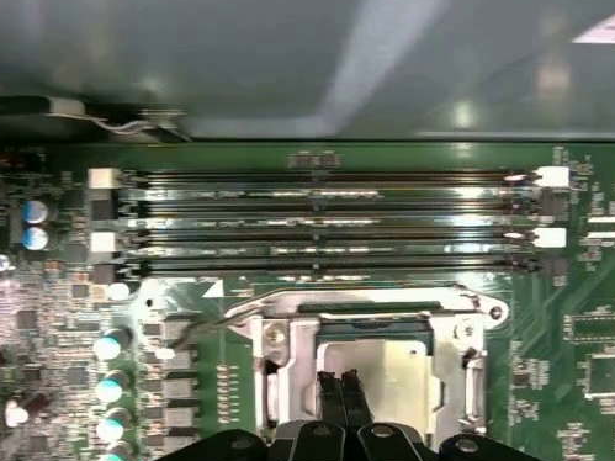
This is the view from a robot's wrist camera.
Looking at the metal-framed socket near (x=270, y=383) and the surface at (x=467, y=57), the one further back is the metal-framed socket near (x=270, y=383).
Looking at the surface at (x=148, y=78) and the cpu near (x=396, y=379), the one further back is the cpu near (x=396, y=379).
Looking at the green motherboard near (x=593, y=332) and the surface at (x=500, y=11), the one further back is the green motherboard near (x=593, y=332).
